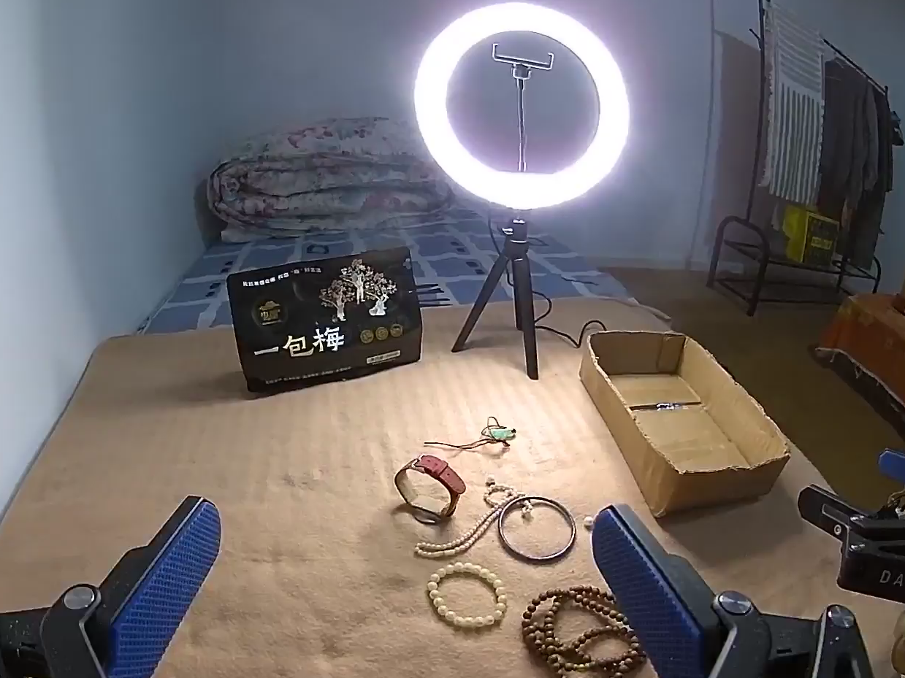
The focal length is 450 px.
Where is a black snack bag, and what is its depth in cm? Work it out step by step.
Location: (328, 321)
Opposite edges: (235, 335), (418, 304)
Span in the image = √((418 − 235)² + (335 − 304)²) = 186 px
Actual span ≈ 23.7 cm
Depth = focal length × actual span ÷ span in the image = 450 × 23.7 ÷ 186 = 57.3 cm
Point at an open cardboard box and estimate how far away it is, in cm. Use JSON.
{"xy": [722, 482], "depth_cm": 32.8}
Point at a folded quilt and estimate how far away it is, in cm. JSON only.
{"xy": [328, 179], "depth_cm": 117.5}
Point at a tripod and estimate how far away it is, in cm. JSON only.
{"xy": [521, 106], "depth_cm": 44.8}
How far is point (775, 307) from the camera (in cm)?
163.4
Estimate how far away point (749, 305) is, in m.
1.634
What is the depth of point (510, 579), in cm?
32.9
